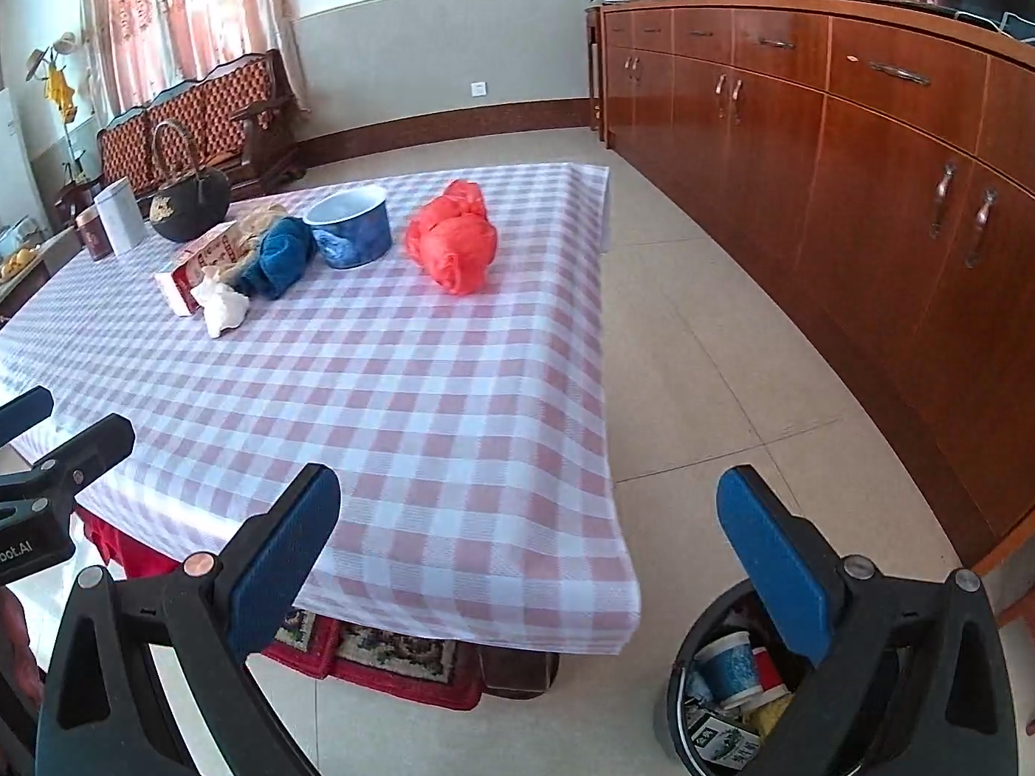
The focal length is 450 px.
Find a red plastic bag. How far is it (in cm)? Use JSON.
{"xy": [452, 242], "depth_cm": 30.8}
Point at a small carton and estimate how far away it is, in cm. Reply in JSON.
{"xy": [187, 275], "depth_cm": 35.4}
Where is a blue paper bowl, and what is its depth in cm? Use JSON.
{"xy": [349, 227], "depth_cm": 35.7}
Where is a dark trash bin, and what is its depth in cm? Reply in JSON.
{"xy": [714, 699], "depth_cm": 36.4}
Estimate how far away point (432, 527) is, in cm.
18.4
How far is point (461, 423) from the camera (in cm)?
23.3
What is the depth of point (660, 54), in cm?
134.7
